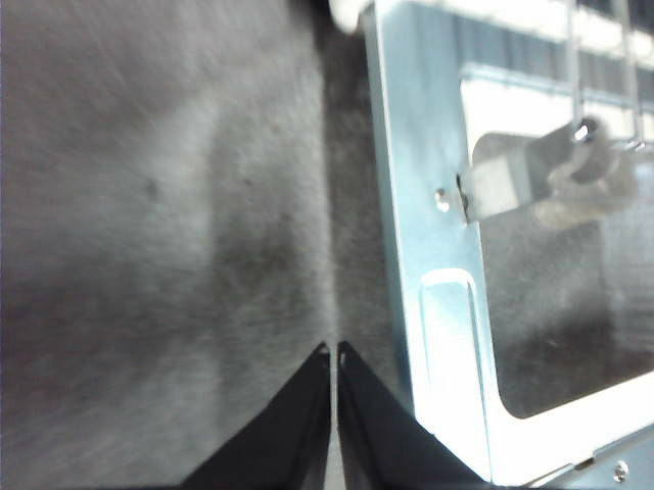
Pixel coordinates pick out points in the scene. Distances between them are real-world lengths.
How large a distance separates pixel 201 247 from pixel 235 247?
0.033 ft

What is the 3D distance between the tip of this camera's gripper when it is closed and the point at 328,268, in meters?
0.030

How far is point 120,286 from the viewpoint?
0.123 metres

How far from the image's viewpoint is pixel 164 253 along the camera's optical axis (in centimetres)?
13.0

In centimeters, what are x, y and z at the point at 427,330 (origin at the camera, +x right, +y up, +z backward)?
(2.4, -2.2, -12.1)

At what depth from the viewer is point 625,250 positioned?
24.7 centimetres

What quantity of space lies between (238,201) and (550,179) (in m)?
0.091

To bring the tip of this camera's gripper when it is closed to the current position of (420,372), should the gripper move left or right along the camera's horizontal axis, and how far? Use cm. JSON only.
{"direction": "right", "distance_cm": 2.2}

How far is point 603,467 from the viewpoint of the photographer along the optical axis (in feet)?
0.500

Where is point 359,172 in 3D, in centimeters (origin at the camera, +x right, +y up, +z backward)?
(0.9, 2.7, -16.6)

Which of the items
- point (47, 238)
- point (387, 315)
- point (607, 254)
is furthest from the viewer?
point (607, 254)

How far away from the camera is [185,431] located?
127 millimetres

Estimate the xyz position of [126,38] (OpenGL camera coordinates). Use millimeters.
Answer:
(-59, 59, -132)

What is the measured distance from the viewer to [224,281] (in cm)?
13.7

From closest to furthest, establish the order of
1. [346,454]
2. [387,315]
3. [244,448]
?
[244,448], [346,454], [387,315]

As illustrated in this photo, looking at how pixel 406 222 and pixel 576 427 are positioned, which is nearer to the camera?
pixel 406 222

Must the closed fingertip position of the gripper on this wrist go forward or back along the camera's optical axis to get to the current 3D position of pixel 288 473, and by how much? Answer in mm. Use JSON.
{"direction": "back", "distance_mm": 65}

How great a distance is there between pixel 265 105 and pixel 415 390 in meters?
0.098

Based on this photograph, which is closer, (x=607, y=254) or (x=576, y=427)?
(x=576, y=427)

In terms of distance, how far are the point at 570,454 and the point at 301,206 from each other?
0.379 ft

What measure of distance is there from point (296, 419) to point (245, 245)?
2.77 inches

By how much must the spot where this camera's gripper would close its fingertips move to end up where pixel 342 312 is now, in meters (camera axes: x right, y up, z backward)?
(0.003, 0.004, -0.024)

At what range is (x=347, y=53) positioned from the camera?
0.170 metres

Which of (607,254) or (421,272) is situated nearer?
(421,272)

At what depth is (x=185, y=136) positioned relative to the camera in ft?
0.448

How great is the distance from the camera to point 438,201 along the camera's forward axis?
0.418 feet
